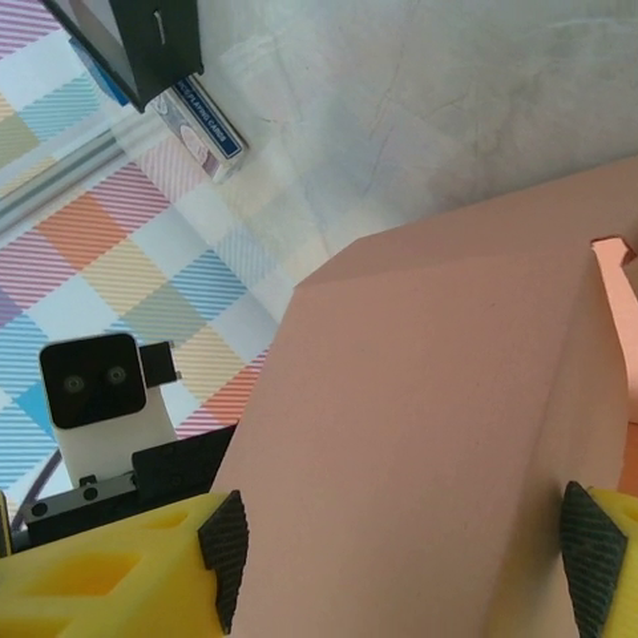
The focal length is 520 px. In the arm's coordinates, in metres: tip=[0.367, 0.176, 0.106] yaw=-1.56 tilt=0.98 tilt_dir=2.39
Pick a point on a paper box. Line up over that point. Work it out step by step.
Paper box: at (445, 378)
Spot straight below the gripper: (424, 495)
Offset right in the picture ≈ -0.013 m, ignoring height (the point only appears right of the landing spot because of the viewpoint)
Offset up in the picture ≈ -0.002 m
Picture right, in the arm's axes = (cos(yaw), sin(yaw)) = (cos(-1.56), sin(-1.56)) = (0.011, -1.000)
Picture up, in the arm's axes = (-sin(yaw), cos(yaw)) = (1.000, 0.011)
Move = offset right × picture right + offset up × picture up = -0.013 × (0.011, -1.000) + (-0.002) × (1.000, 0.011) = (-0.002, 0.013) m
Target = tip + move = (0.367, 0.176) + (-0.002, 0.013) = (0.365, 0.189) m
Distance to move = √((-0.002)² + 0.013²) = 0.013 m
Lined up to begin with (within 0.02 m)? 0.013 < 0.02, so yes
